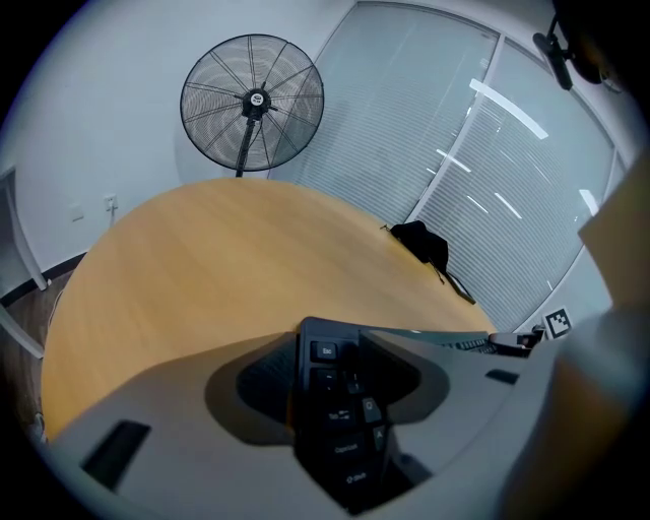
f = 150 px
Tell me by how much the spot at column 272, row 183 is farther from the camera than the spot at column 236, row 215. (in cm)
23.2 centimetres
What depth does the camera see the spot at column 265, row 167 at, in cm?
79.6 centimetres
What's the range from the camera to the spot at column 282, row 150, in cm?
77.0 centimetres
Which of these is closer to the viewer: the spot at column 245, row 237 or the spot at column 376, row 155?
The spot at column 245, row 237
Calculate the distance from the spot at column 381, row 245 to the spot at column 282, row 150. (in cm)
81.6 centimetres
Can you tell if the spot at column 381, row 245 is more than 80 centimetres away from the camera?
No
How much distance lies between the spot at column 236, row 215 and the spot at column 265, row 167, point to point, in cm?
79.3 centimetres
